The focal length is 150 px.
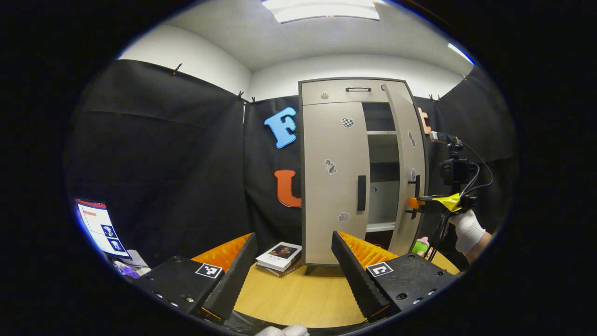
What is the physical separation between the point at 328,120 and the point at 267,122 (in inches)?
27.48

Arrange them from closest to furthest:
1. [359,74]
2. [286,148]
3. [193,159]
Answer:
[193,159] < [286,148] < [359,74]

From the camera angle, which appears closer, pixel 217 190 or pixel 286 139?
pixel 217 190

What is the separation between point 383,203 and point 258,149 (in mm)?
954

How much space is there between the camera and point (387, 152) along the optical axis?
712mm

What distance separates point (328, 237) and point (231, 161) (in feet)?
2.69

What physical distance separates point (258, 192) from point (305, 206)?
619 millimetres

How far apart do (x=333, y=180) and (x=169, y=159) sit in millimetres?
839

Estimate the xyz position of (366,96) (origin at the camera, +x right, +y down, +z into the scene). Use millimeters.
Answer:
(289, -343, 498)

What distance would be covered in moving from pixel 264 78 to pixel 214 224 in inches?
77.22

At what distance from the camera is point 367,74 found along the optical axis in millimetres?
1219

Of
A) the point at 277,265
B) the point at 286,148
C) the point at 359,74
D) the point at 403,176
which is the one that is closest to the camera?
the point at 403,176

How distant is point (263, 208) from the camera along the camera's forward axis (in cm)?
107.6

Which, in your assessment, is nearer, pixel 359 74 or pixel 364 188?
pixel 364 188

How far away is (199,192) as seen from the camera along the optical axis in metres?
0.76

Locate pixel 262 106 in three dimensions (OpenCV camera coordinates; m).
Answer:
(-0.285, -0.612, 1.142)

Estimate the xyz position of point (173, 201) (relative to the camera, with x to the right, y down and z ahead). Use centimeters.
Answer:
(-67.8, 19.9, 60.2)

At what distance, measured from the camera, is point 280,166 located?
1063 mm

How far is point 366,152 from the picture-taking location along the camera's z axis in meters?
0.50

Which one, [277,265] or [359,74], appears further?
[359,74]

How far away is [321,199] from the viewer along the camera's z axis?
0.54 meters

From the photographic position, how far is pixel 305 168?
21.92 inches

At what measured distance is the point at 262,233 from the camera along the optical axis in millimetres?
1085
